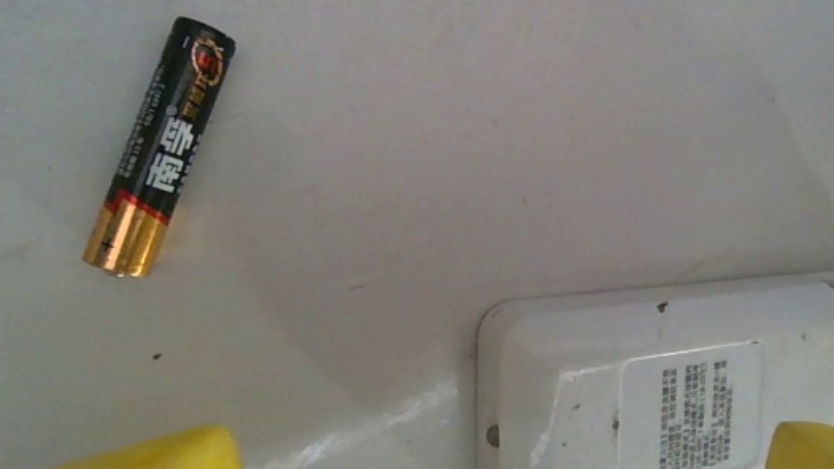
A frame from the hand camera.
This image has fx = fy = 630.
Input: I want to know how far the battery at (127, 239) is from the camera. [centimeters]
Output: Looks like 10 centimeters.
